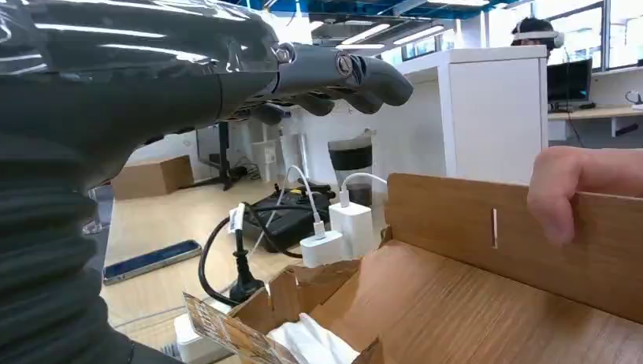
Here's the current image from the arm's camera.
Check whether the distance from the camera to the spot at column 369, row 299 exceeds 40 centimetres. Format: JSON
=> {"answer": false}
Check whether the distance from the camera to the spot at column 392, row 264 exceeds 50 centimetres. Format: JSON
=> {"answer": false}
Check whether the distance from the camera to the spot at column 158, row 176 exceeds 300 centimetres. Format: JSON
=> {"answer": false}
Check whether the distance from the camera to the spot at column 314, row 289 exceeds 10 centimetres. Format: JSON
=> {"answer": true}
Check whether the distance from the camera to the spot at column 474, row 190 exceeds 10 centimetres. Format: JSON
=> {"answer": true}
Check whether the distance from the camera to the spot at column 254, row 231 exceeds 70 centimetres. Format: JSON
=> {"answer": false}
